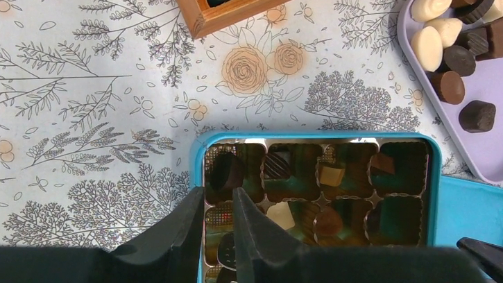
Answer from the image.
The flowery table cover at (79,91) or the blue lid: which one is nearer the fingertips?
the flowery table cover

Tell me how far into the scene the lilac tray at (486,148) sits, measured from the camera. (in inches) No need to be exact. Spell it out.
twelve inches

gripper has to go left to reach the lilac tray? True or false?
false

